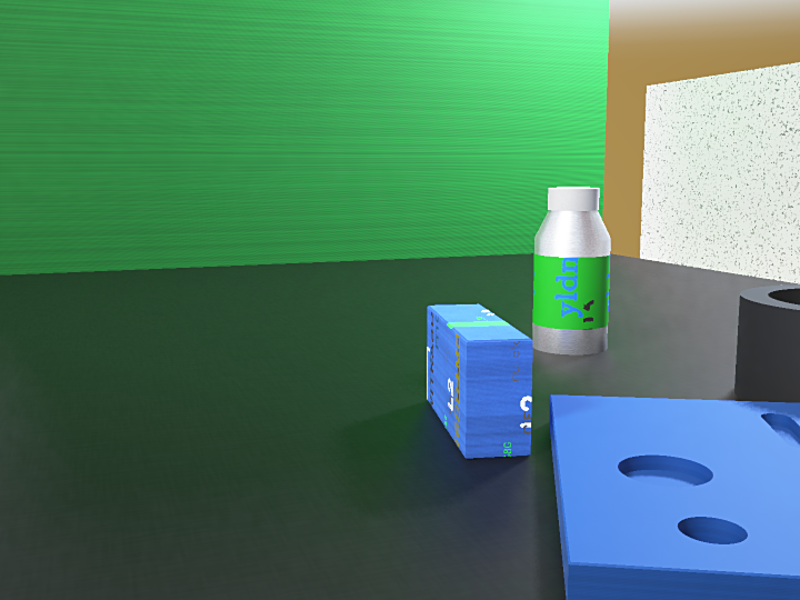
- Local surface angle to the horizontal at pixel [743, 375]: 90 degrees
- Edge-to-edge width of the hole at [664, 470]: 29 mm
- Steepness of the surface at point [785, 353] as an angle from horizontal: 90 degrees
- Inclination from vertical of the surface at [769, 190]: 0 degrees
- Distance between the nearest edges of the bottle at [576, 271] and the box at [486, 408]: 113 mm
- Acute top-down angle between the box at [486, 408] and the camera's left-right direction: 82 degrees
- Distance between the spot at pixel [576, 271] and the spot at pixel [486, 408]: 197 mm
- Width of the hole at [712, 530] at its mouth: 18 mm
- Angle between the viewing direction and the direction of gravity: 81 degrees
